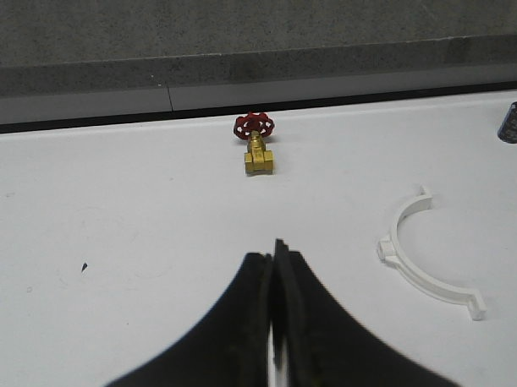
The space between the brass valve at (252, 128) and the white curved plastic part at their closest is 15 centimetres.
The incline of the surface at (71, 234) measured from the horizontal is 0°.
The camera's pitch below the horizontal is 48°.
